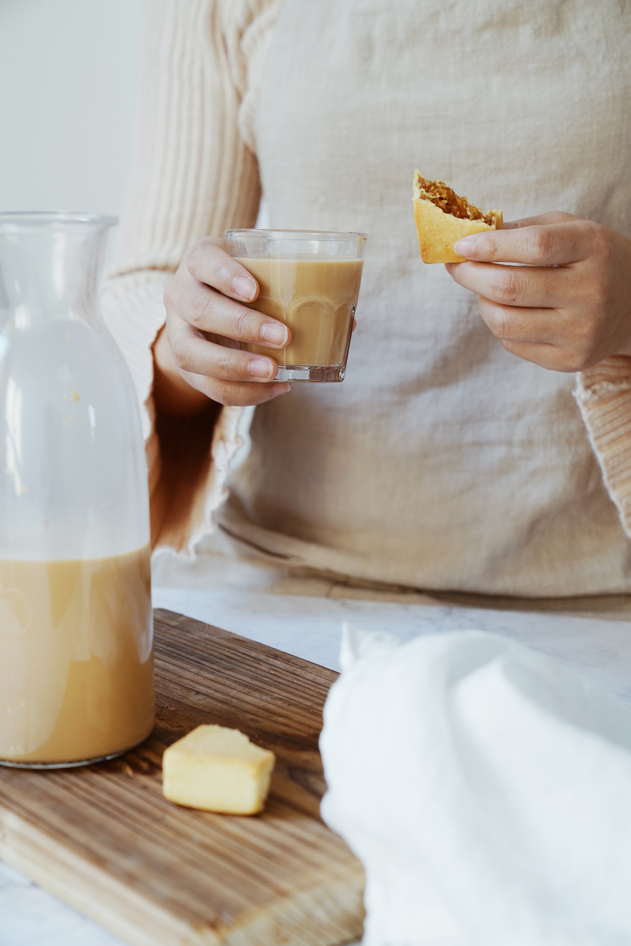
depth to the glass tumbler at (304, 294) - 78.5 cm
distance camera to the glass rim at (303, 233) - 76.4 cm
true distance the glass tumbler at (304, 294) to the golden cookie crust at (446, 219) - 9.5 cm
